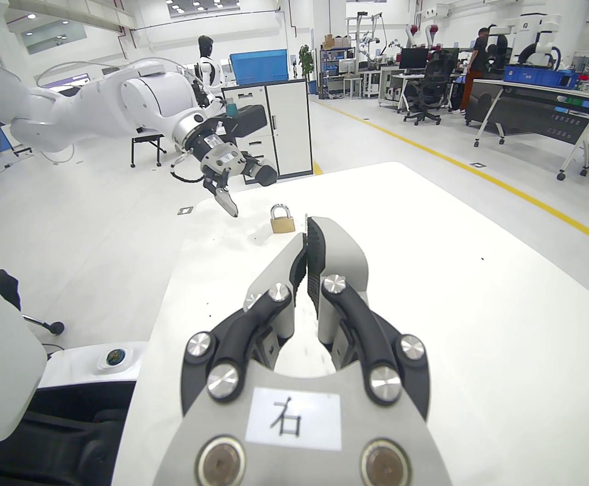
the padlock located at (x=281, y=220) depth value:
43.4 cm
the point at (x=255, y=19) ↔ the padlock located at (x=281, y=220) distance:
708.5 cm
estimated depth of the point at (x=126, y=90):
33.0 cm
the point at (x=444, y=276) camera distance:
31.5 cm
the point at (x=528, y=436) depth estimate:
16.6 cm
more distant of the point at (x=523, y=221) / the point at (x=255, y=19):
the point at (x=255, y=19)
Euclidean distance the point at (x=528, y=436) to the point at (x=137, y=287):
165.4 cm
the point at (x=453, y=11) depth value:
494.8 cm
